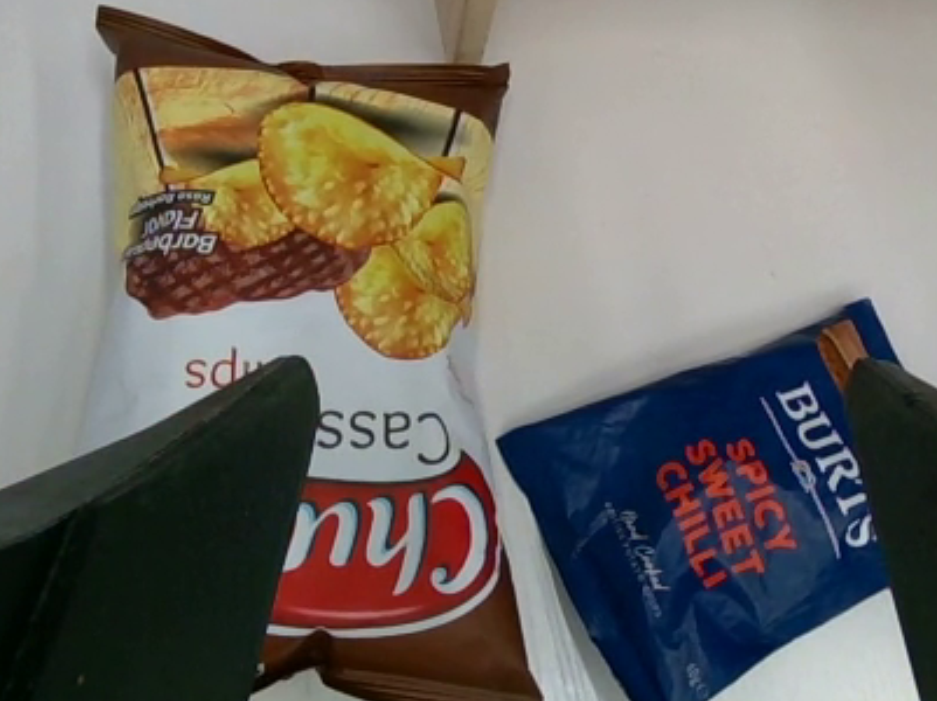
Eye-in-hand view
### If you want to line up with the brown Chuba bag at (386, 377), is it a left or a right move?
A) right
B) left
B)

### how far ahead of the gripper tips is the brown Chuba bag at (386, 377) along its axis
A) 18.5 cm
B) 9.8 cm
B)

